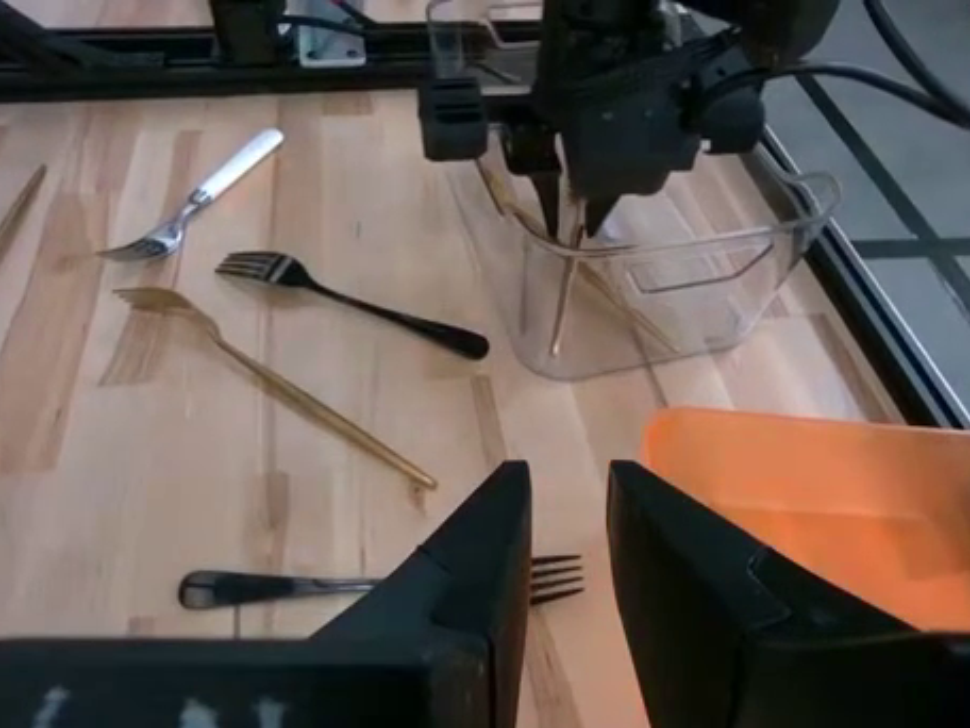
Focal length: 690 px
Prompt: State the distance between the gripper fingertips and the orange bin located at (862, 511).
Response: approximately 29.0 cm

